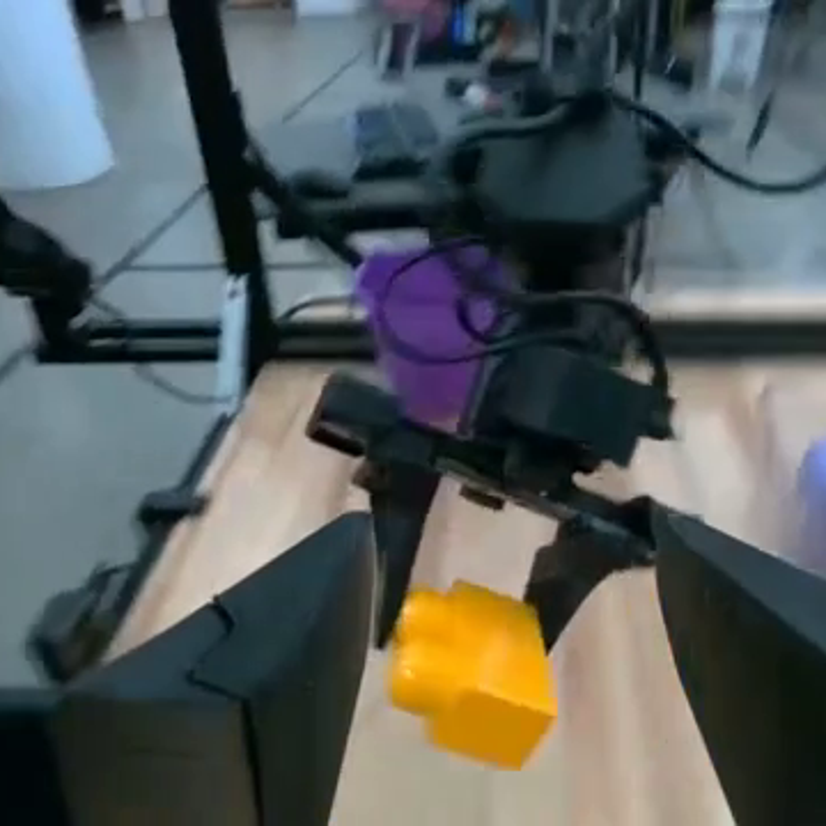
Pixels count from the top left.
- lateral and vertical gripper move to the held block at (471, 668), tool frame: 0.003 m to the left; 0.124 m down
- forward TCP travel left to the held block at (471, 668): 0.126 m
